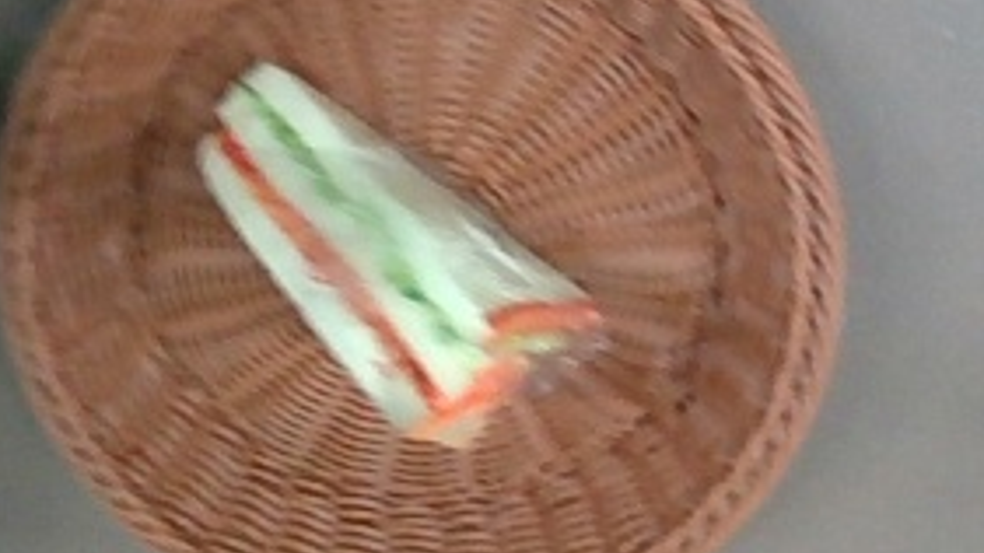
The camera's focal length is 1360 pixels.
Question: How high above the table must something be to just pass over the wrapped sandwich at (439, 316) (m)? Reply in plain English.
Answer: Its top is 0.134m up.

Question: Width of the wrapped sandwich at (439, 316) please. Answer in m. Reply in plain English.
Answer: Looks like 0.063m.

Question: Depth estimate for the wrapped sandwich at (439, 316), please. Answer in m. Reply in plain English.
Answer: Approximately 0.409m.

